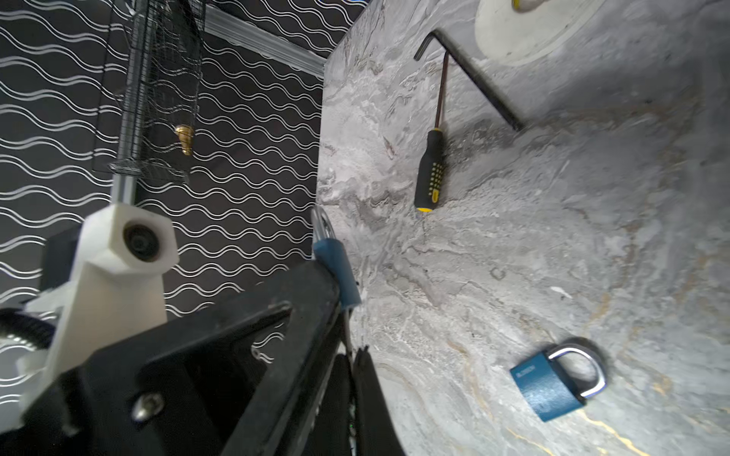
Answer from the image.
How long is the padlock at pixel (546, 385)? (Unit: cm) Spell it out.
Six centimetres.
How far is the padlock at pixel (546, 385) from where the picture was taken? (Unit: cm) Spell it out.
Nineteen centimetres.
